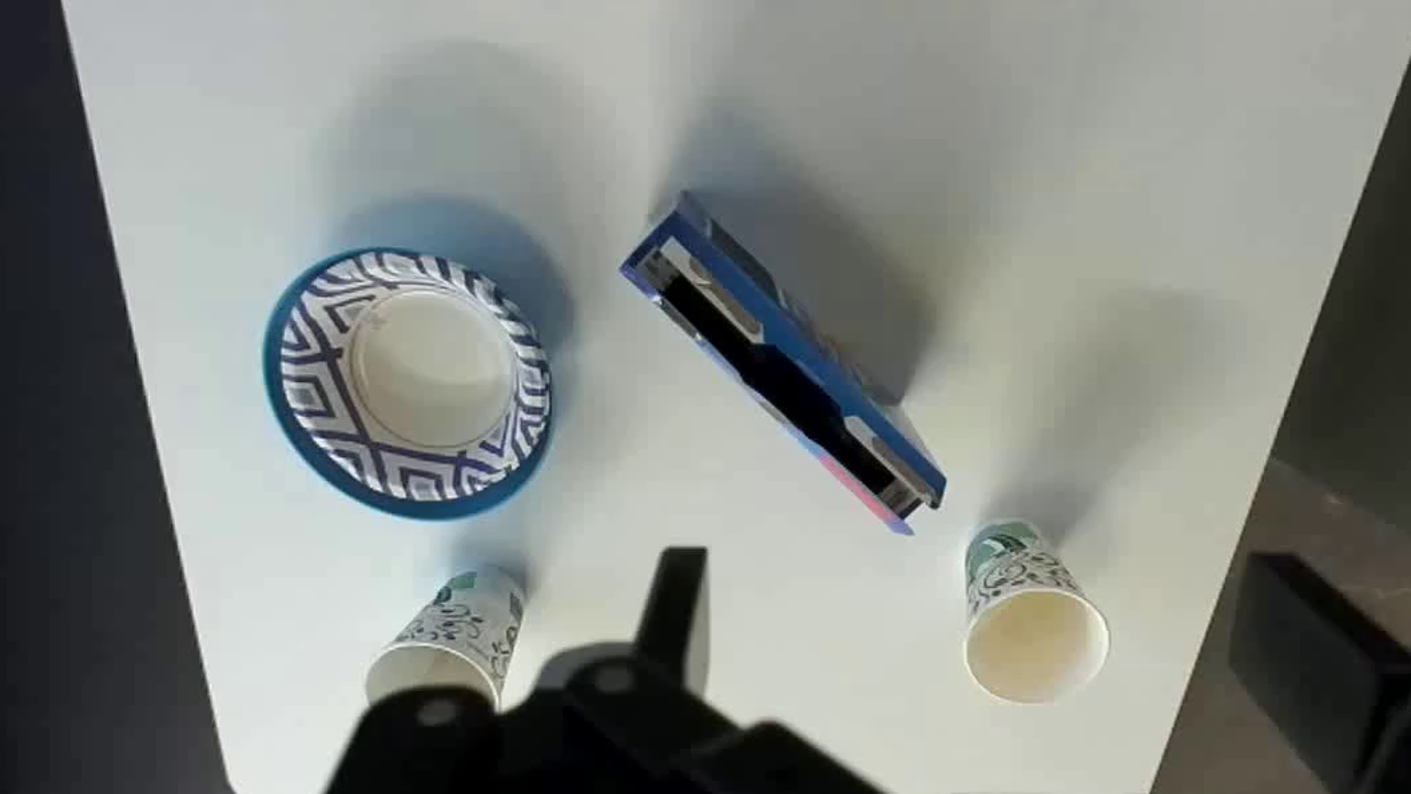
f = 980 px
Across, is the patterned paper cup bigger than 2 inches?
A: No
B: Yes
B
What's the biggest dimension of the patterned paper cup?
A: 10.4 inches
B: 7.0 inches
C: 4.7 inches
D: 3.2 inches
C
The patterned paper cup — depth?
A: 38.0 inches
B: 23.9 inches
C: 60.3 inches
B
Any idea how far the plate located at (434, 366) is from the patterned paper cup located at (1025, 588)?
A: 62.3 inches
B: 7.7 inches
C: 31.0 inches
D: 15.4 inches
D
